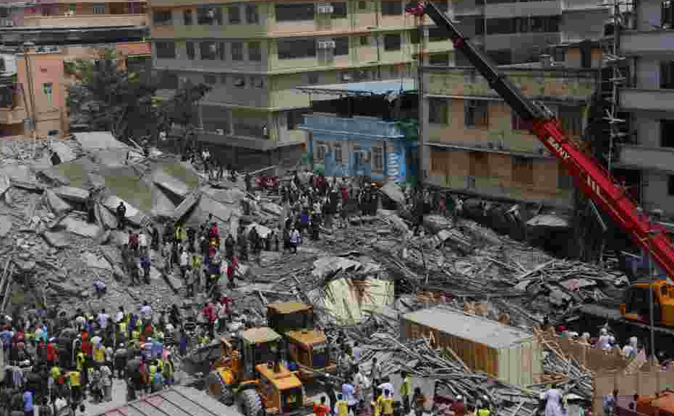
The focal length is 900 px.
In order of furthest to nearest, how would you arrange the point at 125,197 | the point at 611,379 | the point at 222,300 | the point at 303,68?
1. the point at 303,68
2. the point at 125,197
3. the point at 222,300
4. the point at 611,379

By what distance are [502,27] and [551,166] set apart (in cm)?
2384

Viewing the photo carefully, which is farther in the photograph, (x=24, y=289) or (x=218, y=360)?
(x=24, y=289)

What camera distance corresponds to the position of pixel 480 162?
4482 cm

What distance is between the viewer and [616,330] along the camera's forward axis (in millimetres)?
30390

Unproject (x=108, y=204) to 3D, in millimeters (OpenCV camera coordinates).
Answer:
(-10263, -146, 40564)

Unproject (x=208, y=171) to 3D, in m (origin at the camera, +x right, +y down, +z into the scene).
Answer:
(-7.17, -2.04, 50.50)

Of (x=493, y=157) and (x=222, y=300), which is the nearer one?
(x=222, y=300)

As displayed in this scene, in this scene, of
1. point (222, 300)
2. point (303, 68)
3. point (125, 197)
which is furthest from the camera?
point (303, 68)

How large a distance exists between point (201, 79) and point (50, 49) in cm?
1135

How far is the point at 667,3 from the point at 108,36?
52.8 m

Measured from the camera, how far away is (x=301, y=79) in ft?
198

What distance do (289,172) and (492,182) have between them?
53.0 feet

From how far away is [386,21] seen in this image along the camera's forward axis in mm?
64582

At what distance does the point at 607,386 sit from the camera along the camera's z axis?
79.9ft

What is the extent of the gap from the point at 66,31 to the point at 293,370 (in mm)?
56194

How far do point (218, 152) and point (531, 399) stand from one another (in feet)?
140

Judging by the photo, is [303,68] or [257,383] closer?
[257,383]

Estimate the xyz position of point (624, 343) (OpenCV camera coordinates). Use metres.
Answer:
(9.67, 4.56, 30.23)

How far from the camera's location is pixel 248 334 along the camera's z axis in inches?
1034

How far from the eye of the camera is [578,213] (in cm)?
3991

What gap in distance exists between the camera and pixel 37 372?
27112 millimetres

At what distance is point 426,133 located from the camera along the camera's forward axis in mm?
47196
